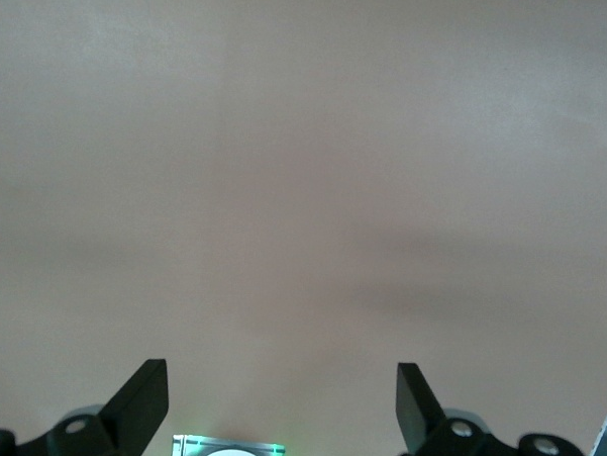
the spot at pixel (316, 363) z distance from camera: 65.6 centimetres
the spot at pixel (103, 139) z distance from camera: 54.7 centimetres
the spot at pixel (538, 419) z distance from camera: 70.4 centimetres
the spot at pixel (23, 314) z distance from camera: 61.5 centimetres
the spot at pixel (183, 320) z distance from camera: 62.6 centimetres
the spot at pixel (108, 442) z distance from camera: 10.5 centimetres
